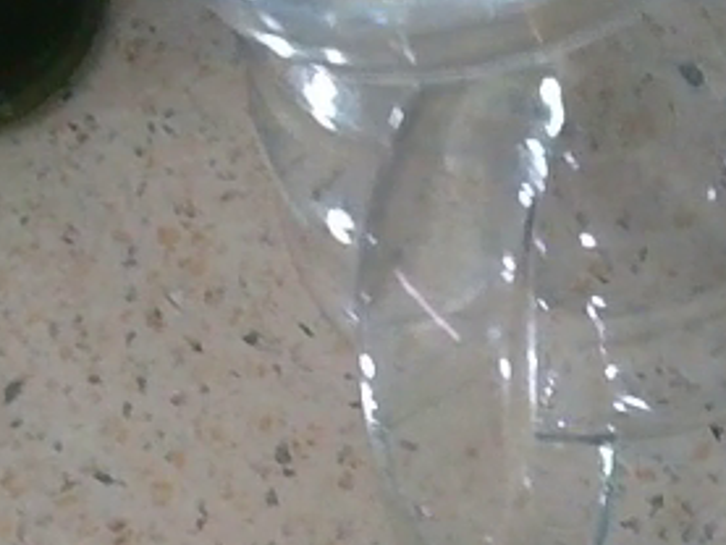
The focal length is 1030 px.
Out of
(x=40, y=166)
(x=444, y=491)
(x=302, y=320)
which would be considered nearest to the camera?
(x=444, y=491)

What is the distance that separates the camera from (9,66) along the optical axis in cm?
22.7

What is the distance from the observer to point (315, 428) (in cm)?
17.3

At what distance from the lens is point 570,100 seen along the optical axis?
0.605ft

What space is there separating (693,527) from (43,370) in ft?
0.40

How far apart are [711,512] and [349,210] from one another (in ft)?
0.27

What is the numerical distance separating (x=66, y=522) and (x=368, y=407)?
5.7 centimetres

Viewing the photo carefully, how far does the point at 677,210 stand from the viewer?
0.17 metres

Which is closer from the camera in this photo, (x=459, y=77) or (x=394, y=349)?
(x=394, y=349)

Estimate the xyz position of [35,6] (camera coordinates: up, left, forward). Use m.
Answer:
(0.057, 0.070, 0.232)

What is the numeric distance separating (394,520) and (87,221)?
9.1 cm

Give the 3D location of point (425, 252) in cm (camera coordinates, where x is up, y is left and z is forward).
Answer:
(0.3, -1.1, 18.0)

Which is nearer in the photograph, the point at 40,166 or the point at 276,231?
the point at 276,231

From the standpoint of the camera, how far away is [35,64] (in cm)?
22.8

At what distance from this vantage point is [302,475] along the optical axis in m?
0.17

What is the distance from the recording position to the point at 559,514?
0.499 ft

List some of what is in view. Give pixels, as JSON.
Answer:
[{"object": "clear plastic cone dripper", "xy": [640, 124]}]

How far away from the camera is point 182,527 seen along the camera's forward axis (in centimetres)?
17.3
